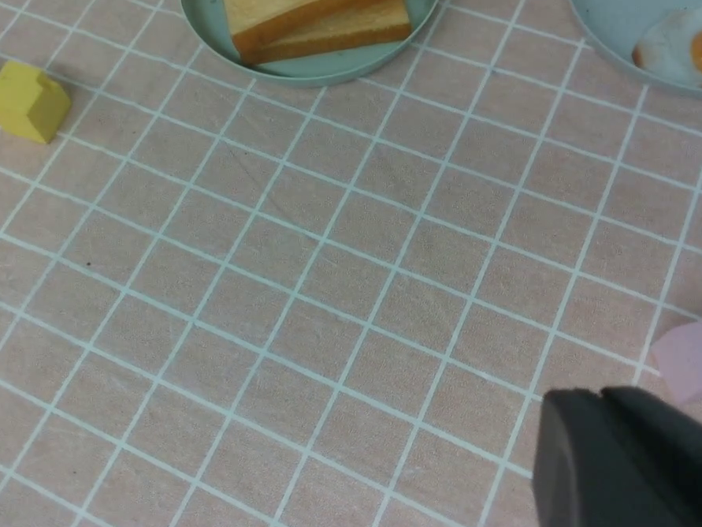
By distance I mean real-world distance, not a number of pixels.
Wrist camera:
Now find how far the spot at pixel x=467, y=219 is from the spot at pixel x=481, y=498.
They're about 16.4 cm apart.
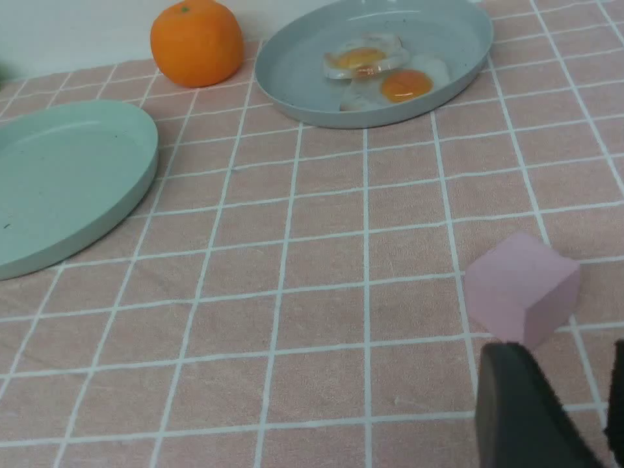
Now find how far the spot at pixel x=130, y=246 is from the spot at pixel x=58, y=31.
They're about 30.9 cm apart.
